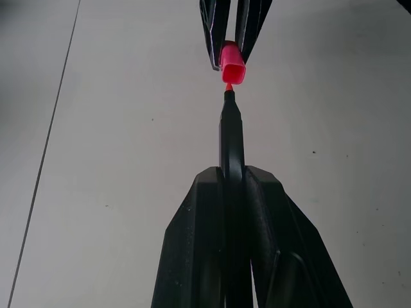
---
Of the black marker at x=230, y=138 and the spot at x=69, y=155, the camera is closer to the black marker at x=230, y=138.
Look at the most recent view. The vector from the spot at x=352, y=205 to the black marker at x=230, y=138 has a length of 11.2 centimetres.
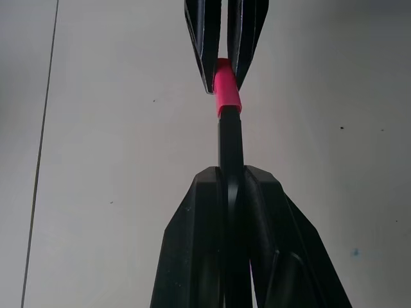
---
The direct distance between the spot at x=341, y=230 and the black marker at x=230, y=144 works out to 8.6 centimetres.
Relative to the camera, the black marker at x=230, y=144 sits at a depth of 9.7 centimetres.
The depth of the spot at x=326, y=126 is 15.8 centimetres.
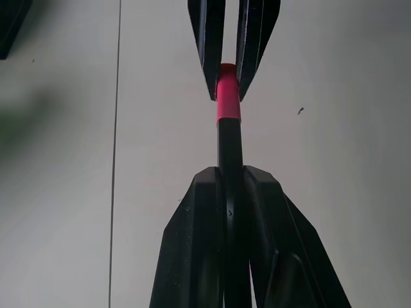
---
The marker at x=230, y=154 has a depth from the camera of 9.4 centimetres.
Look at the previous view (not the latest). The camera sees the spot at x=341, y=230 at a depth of 13.4 centimetres.
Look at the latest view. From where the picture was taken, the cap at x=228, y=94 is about 10.8 centimetres away.
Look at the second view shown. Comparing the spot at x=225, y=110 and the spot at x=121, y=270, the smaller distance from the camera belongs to the spot at x=225, y=110.
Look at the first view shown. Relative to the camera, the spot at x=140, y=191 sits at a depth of 17.9 centimetres.
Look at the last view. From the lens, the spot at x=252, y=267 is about 7.2 centimetres away.
